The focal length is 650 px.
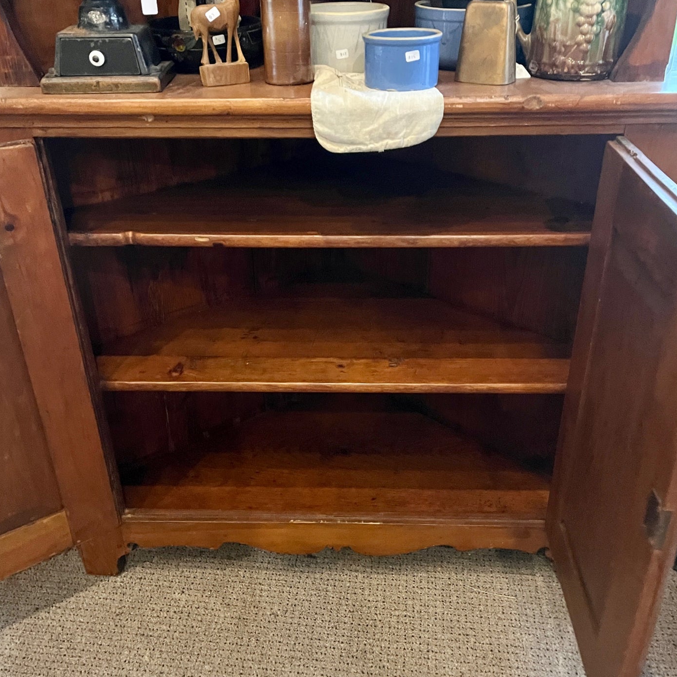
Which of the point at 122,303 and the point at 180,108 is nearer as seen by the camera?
the point at 180,108

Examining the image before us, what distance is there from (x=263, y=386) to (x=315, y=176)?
472 millimetres

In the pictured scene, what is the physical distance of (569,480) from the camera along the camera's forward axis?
1.16 m

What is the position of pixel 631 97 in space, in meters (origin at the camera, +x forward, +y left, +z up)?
(0.92, -0.42, 0.34)

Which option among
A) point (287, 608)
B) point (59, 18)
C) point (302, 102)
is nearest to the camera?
point (302, 102)

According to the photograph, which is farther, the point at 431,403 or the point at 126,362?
the point at 431,403

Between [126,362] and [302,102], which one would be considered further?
[126,362]

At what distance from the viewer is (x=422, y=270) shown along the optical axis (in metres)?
1.52

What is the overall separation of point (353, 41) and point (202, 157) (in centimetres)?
43

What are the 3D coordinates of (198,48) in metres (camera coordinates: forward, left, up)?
(1.06, 0.23, 0.48)

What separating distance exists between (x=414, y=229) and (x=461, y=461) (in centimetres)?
63

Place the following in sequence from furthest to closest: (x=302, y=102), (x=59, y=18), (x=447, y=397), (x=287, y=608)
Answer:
(x=447, y=397)
(x=287, y=608)
(x=59, y=18)
(x=302, y=102)

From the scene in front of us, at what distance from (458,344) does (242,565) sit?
2.21 feet

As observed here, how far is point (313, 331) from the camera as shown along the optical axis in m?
1.35

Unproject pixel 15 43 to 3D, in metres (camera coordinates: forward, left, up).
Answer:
(1.00, 0.50, 0.46)

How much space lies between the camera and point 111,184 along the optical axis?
125cm

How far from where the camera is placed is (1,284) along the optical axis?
3.40ft

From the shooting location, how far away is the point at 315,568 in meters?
1.41

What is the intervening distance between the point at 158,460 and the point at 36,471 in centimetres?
35

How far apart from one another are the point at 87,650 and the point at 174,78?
106cm

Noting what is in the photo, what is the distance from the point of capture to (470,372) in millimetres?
1198

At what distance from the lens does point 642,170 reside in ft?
2.80

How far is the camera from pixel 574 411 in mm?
1124
